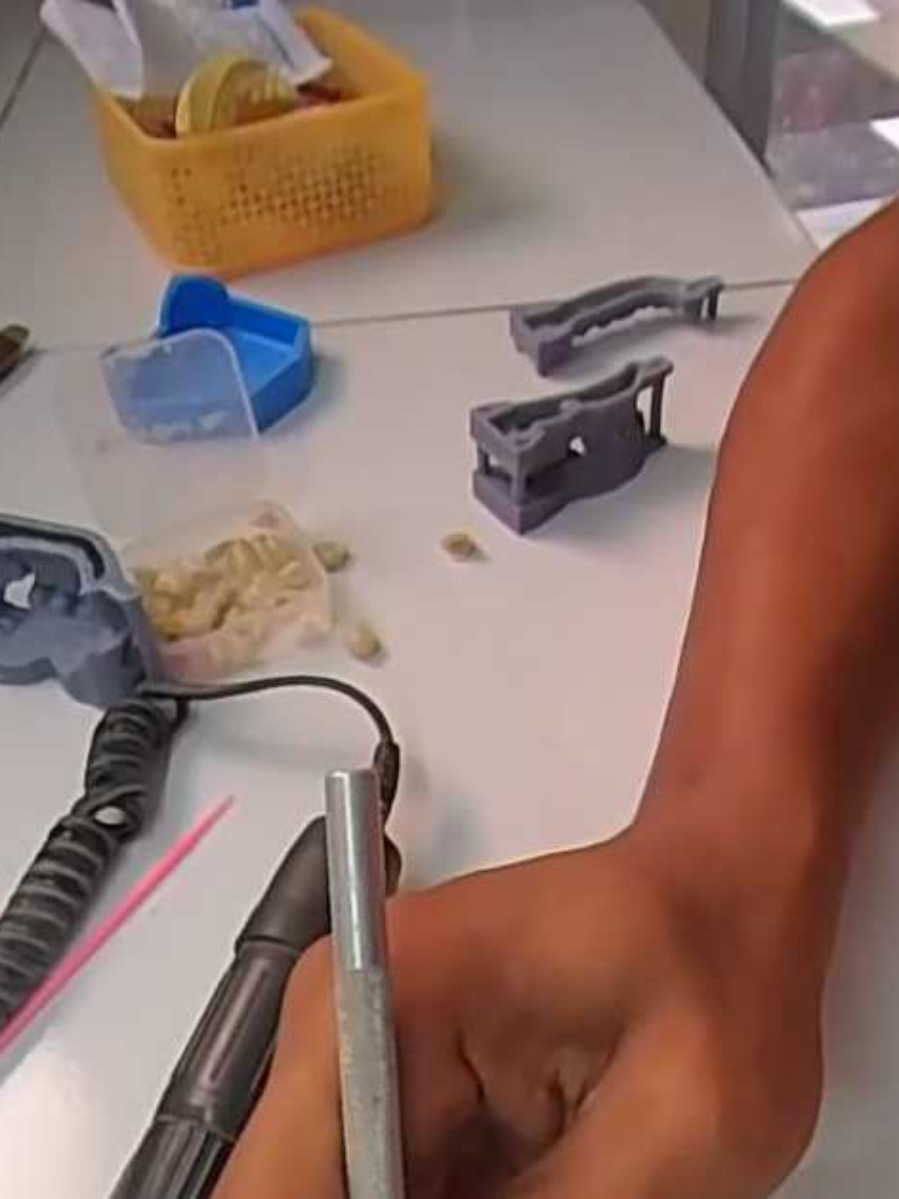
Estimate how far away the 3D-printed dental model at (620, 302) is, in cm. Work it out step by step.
Opposite edges: (513, 342), (724, 288)
True size ≈ 8.9 cm
Size in pixels = √((724 - 513)² + (342 - 288)²) = 218 px
Focal length ≈ 1210 px
Depth = focal length · true size / size in pixels = 1210 · 8.9 / 218 = 49.4 cm
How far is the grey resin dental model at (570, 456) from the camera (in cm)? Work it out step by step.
Opposite edges: (472, 478), (660, 424)
True size ≈ 6.7 cm
Size in pixels = √((660 - 472)² + (478 - 424)²) = 196 px
Depth = focal length · true size / size in pixels = 1210 · 6.7 / 196 = 41.4 cm
